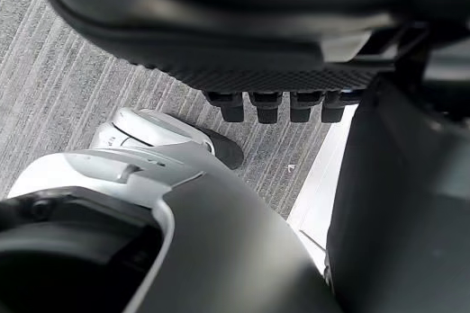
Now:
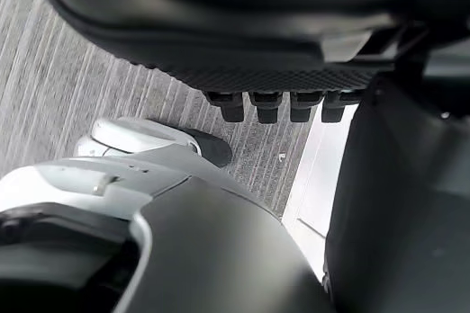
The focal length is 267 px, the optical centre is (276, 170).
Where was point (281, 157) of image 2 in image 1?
[290, 168]
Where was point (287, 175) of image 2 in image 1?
[294, 186]
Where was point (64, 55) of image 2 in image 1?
hidden
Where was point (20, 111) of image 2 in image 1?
[43, 89]
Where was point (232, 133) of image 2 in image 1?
[246, 138]
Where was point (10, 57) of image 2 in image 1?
[42, 36]
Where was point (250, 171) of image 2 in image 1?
[259, 177]
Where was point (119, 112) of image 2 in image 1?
[140, 104]
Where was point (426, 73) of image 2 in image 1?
on the gripper
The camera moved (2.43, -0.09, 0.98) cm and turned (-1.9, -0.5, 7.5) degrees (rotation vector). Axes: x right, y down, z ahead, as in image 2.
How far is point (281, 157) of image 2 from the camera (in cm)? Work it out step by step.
In image 1: (290, 168)
Lens distortion: small
Corrected for the turn = (290, 168) rotated by (1.9, 0.5, -7.5) degrees = (291, 157)
Shift in x = 291 - 281 = 10 px
Pixels from centre = 291 - 276 = 15 px
Depth = (focal length × move right - pixels from centre × move ahead) / shift = (267 × 2.43 - 15 × 0.98) / 10 = (648.81 - 14.7) / 10 = 634.11 / 10 = 63.4 cm
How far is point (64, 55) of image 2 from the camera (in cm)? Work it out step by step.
In image 1: hidden, so can't triangulate
Estimated depth ≈ 51.3 cm
